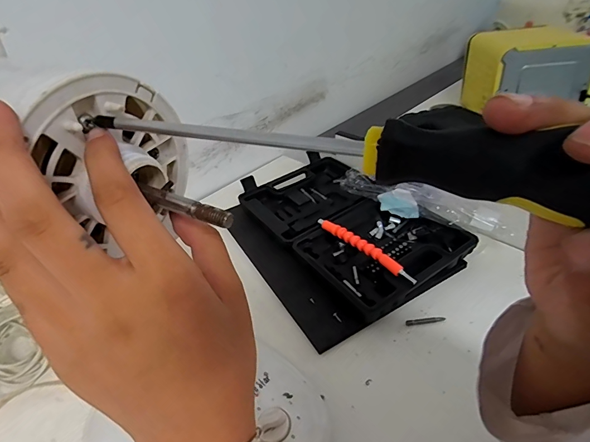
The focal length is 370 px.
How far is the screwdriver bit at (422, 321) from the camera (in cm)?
45.9
